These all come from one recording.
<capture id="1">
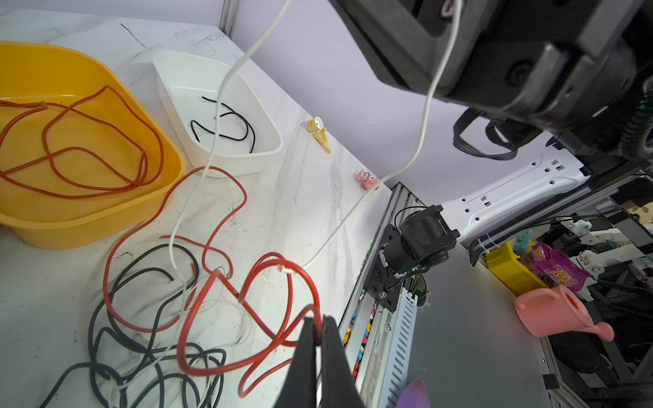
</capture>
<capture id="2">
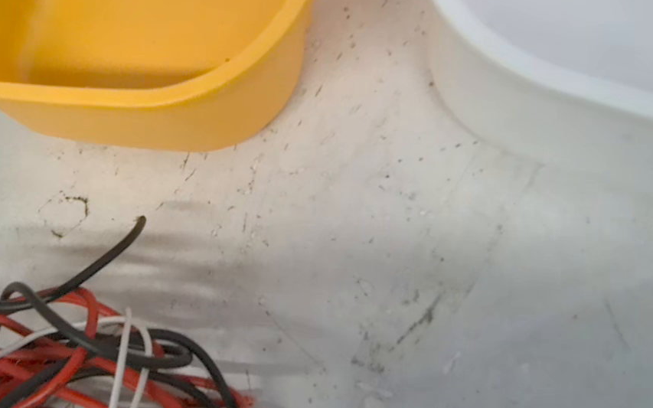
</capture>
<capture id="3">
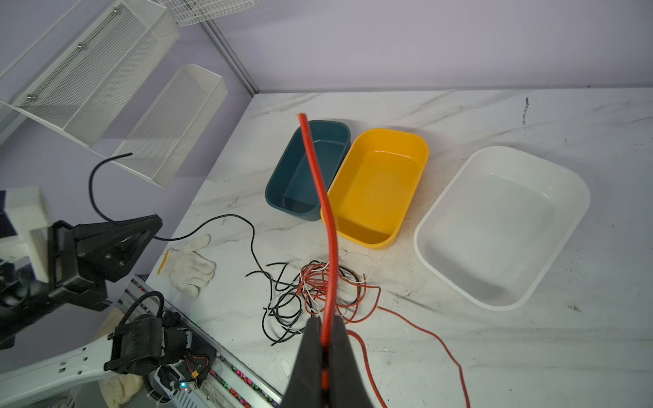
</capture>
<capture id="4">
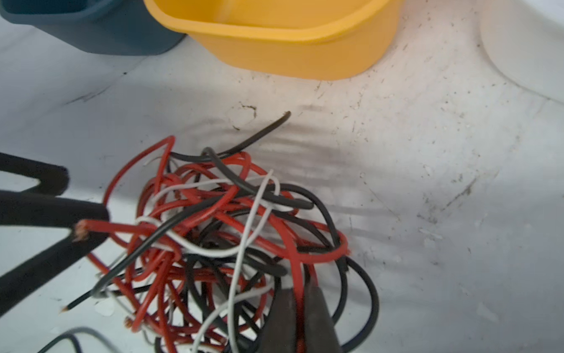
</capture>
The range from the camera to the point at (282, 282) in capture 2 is 7.7 in.
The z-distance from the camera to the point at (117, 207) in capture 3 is 24.5 in.
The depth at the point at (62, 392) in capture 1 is 7.5 in.
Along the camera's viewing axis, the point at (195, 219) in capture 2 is 8.0 in out.
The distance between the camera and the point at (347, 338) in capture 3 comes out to 3.1 in.
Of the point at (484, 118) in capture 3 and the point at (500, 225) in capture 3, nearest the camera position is the point at (500, 225) in capture 3.
